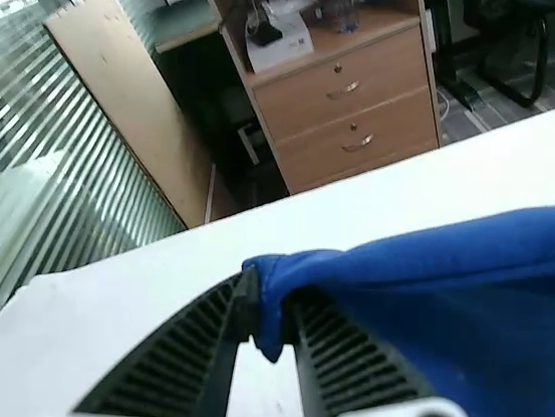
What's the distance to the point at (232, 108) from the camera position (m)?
2.10 m.
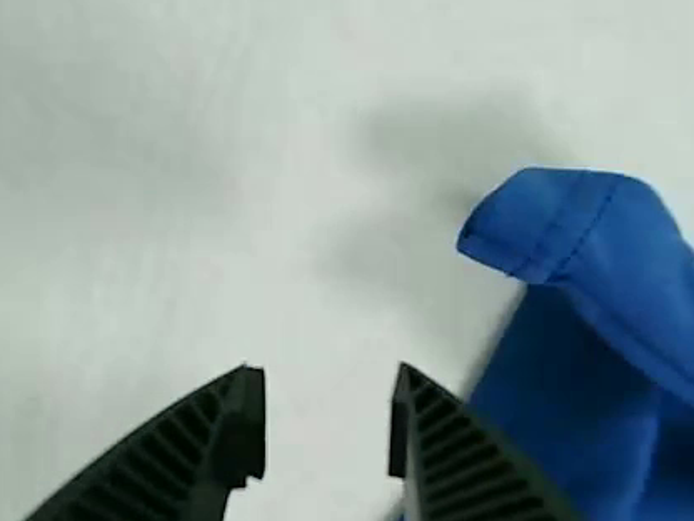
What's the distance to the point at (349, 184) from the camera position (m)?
0.17 m.
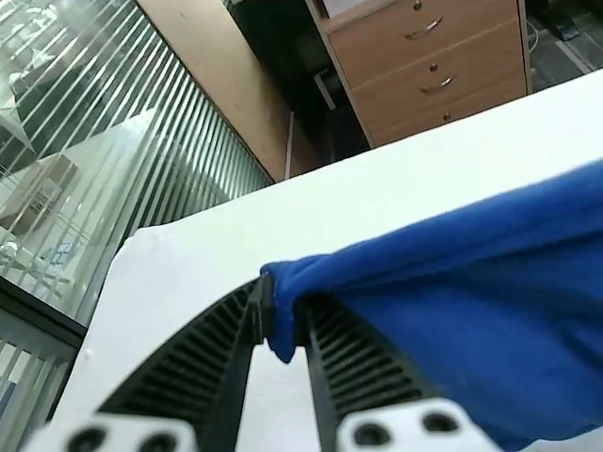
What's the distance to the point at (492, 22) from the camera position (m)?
1.17 m.
